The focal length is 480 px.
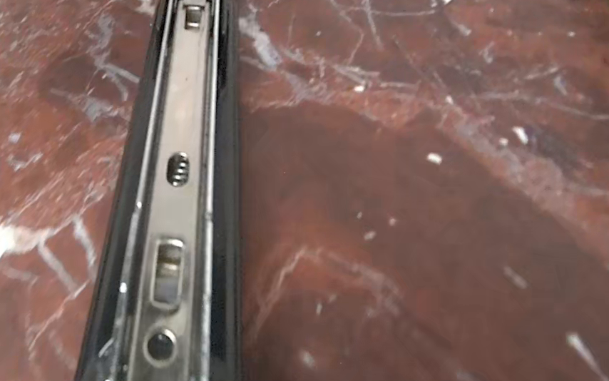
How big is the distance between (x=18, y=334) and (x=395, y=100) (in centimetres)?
12.9

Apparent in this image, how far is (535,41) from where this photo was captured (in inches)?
7.39

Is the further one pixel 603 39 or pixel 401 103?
pixel 603 39

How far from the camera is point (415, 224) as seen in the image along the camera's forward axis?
0.476 ft

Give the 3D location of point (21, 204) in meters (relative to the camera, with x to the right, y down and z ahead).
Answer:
(-0.086, 0.006, 0.134)

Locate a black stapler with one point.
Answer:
(185, 88)

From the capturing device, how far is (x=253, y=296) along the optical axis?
0.129m

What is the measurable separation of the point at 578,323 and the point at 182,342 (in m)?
0.095

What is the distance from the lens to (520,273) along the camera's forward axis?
0.141m

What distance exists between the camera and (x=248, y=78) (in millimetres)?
169

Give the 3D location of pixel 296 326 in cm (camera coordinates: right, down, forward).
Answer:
(-0.4, 3.0, 12.7)

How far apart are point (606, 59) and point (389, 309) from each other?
111mm

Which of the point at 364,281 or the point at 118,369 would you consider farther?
the point at 364,281

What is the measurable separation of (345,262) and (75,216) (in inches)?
2.97

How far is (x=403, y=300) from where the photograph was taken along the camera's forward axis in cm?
13.4

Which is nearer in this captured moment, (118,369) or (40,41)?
(118,369)

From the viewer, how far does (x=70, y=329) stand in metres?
0.118

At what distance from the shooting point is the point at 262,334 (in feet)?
0.409
